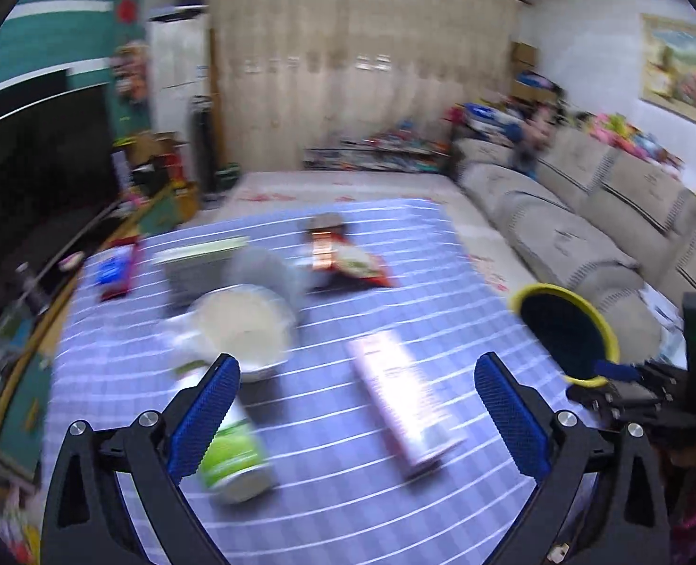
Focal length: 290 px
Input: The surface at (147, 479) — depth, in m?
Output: 0.04m
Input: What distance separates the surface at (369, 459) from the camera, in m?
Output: 0.22m
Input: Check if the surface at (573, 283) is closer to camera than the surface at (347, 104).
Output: yes
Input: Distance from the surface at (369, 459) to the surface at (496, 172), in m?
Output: 2.00m
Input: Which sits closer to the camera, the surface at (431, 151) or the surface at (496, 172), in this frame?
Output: the surface at (496, 172)
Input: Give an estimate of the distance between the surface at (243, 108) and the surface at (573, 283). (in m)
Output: 2.93m
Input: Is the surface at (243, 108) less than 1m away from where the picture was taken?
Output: no
